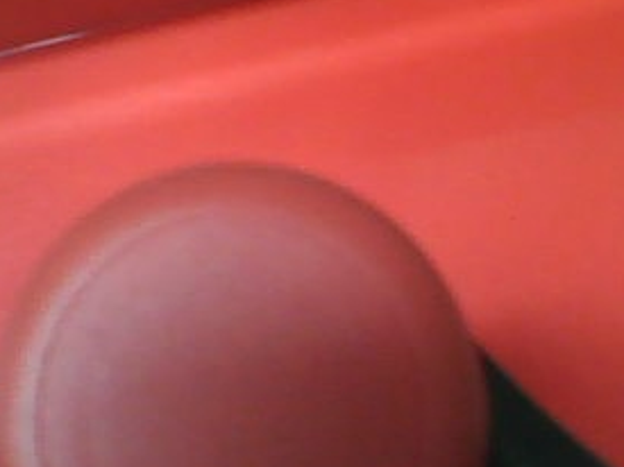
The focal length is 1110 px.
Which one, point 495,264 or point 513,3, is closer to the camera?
point 495,264

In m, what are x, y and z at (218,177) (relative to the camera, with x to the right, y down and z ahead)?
(-0.008, -0.004, 0.090)

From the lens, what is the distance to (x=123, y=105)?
25.8cm

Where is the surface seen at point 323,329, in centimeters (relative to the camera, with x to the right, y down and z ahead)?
(0.1, 0.7, 8.4)

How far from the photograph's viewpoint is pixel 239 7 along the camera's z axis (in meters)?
0.262

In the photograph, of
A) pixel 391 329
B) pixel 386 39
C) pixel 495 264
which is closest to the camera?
pixel 391 329

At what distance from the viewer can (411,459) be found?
81 millimetres

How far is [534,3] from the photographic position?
0.853ft

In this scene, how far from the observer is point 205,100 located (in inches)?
10.14

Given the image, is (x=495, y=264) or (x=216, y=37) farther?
(x=216, y=37)

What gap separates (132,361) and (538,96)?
7.29 inches

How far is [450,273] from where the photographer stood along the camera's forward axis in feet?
0.784

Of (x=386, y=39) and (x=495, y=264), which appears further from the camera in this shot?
(x=386, y=39)

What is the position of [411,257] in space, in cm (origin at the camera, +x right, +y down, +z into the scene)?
(0.8, 0.2, 8.9)

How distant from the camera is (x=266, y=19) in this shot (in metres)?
0.262

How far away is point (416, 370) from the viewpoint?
84 millimetres

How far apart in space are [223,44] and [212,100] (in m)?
0.015

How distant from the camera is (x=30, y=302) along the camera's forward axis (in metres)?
0.086

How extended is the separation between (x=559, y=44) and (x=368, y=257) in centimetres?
18.3

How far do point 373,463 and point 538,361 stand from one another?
0.156m

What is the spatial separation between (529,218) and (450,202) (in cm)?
1.7

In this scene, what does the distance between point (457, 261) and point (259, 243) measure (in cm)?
15.8

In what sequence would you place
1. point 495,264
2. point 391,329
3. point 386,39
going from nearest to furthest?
point 391,329 < point 495,264 < point 386,39
